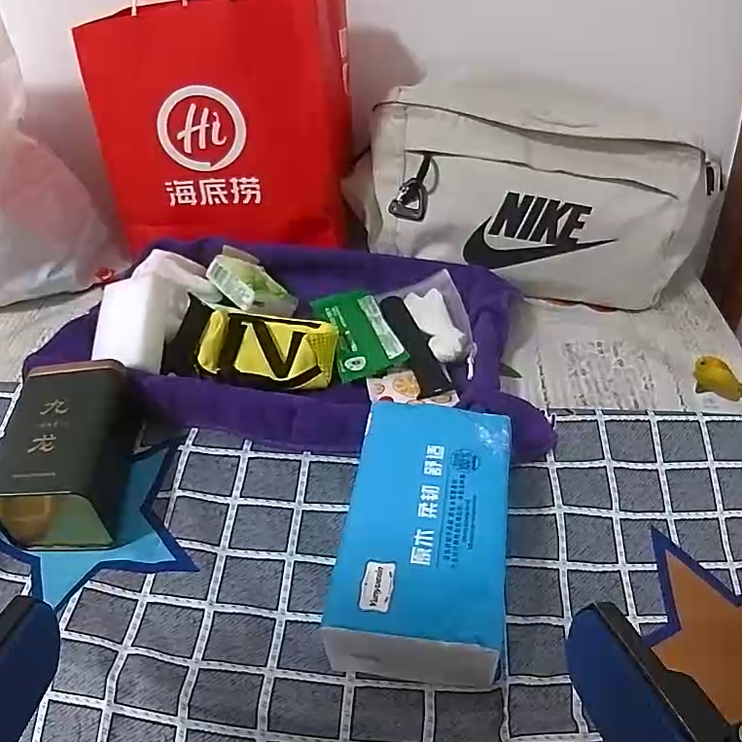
Find the blue tissue pack. Give the pixel, then the depth in millimeters.
(x=425, y=539), 294 mm
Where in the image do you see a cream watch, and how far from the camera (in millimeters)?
There isn't a cream watch in this view.
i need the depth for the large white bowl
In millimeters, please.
I can't see the large white bowl here.
